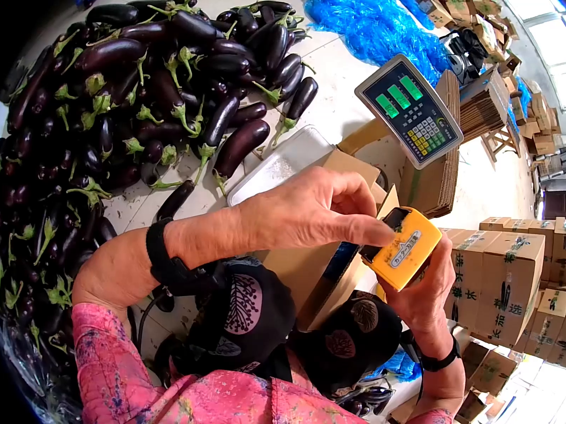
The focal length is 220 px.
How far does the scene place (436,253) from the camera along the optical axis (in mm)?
172

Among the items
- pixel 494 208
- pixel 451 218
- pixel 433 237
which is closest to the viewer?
pixel 433 237

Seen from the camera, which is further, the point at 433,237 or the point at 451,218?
the point at 451,218

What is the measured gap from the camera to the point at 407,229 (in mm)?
157

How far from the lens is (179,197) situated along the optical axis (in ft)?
1.84

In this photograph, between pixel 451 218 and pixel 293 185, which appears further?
pixel 451 218

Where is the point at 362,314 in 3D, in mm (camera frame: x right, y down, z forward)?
(112, 150, 275)

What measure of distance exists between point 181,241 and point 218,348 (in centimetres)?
15.1

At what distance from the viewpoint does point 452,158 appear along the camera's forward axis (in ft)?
1.26

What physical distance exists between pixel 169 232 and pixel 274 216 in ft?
0.30

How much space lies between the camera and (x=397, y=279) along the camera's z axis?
15.2 centimetres

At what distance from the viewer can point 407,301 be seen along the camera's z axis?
19.7 centimetres

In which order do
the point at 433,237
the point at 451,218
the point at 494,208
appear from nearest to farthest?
the point at 433,237
the point at 451,218
the point at 494,208

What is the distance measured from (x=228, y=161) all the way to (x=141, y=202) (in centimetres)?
30.3

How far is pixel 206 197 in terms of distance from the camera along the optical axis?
600 millimetres

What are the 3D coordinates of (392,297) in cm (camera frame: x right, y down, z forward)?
(12.2, 9.7, 20.8)

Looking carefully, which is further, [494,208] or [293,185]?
[494,208]

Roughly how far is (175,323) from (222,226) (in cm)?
58.1

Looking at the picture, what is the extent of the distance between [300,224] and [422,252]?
0.10m

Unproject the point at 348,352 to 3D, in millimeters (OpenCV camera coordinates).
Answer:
(89, 202, 254)

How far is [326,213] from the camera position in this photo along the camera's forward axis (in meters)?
0.17

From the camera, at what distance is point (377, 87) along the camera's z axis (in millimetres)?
372

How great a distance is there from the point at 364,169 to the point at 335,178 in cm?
16.5
